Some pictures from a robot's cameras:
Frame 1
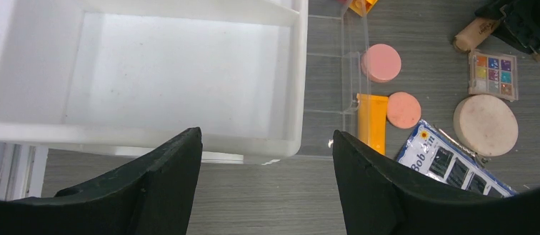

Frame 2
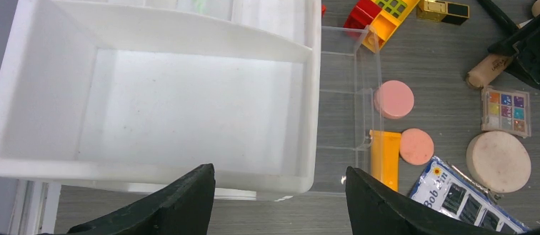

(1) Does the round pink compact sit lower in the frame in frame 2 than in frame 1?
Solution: Yes
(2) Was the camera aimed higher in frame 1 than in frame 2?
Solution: No
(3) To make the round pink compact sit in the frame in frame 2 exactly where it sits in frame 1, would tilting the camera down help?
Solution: Yes
